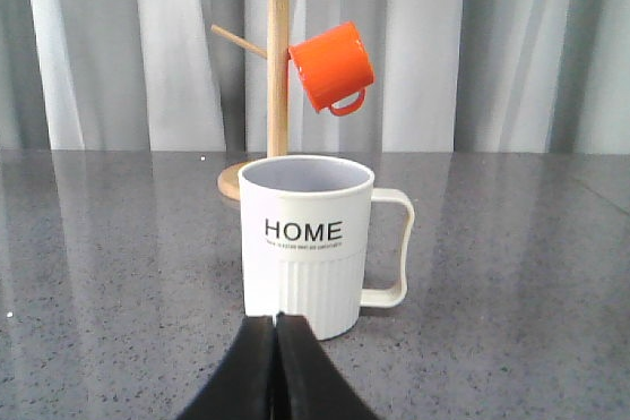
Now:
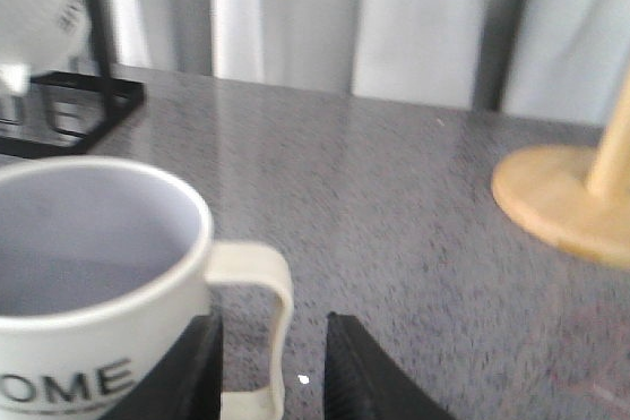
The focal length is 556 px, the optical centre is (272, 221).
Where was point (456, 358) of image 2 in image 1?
[168, 248]
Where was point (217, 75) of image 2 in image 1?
[51, 148]
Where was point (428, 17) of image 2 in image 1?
[185, 96]
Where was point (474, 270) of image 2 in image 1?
[194, 217]
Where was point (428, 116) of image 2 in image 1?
[197, 157]
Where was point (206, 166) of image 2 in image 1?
[36, 192]
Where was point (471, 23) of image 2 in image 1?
[212, 97]
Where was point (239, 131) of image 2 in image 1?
[63, 175]
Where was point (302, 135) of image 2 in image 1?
[107, 173]
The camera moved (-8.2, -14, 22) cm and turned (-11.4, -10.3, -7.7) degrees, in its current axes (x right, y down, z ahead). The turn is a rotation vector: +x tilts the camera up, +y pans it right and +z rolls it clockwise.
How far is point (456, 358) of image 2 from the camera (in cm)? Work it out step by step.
Match in image 1: (168, 248)
Lens distortion: small
Corrected for the turn = (168, 248) rotated by (11.4, 10.3, 7.7) degrees = (273, 130)
Disparity in y = 130 - 358 = -228 px
Pixels from centre = 130 - 221 = -91 px
Depth = (focal length × move down - pixels from centre × move ahead) / disparity = (556 × (-14) - (-91) × 22) / (-228) = (-7784 - (-2002)) / (-228) = -5782 / (-228) = 25.4 cm
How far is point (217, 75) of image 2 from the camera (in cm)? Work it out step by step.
Match in image 1: (51, 148)
Lens distortion: small
Corrected for the turn = (51, 148) rotated by (11.4, 10.3, 7.7) degrees = (171, 15)
Disparity in y = 15 - 75 = -60 px
Pixels from centre = 15 - 221 = -206 px
Depth = (focal length × move down - pixels from centre × move ahead) / disparity = (556 × (-14) - (-206) × 22) / (-60) = (-7784 - (-4532)) / (-60) = -3252 / (-60) = 54.2 cm
